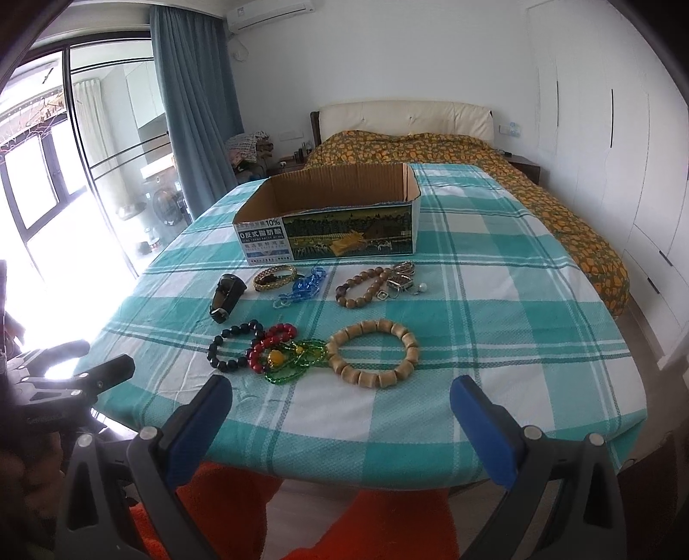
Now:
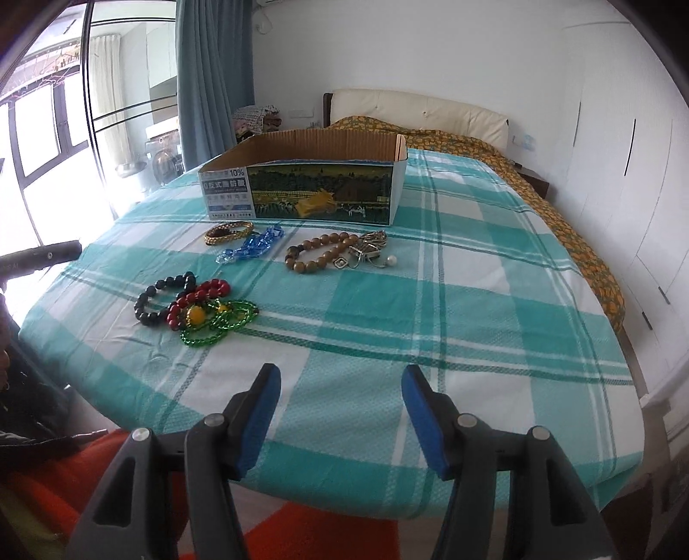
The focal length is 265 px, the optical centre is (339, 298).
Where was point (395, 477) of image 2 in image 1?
[458, 450]
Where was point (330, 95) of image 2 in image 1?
[316, 114]
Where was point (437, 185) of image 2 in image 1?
[443, 204]
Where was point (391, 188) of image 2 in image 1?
[411, 222]
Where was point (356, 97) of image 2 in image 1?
[341, 112]
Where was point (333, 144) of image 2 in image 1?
[346, 180]
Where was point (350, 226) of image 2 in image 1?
[381, 259]
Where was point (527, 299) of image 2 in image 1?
[533, 301]
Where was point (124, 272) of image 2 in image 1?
[179, 324]
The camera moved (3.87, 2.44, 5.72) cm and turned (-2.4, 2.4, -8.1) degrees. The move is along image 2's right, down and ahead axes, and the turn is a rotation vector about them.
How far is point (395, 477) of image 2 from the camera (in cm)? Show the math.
In image 1: (458, 450)
Lens distortion: too large to triangulate
Estimated depth ≈ 12.2 cm
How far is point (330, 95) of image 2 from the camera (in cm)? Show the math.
In image 1: (316, 114)
Lens distortion: too large to triangulate
Estimated depth ≈ 192.0 cm
